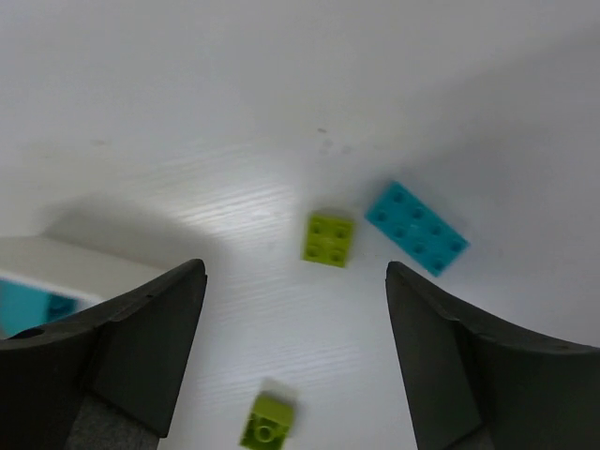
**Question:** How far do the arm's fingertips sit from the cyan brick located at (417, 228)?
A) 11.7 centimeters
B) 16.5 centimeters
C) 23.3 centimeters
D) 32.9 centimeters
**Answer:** A

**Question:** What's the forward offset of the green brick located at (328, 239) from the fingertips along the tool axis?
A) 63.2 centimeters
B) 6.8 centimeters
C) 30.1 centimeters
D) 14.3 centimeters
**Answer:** B

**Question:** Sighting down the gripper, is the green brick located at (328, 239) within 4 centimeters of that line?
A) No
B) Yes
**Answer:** A

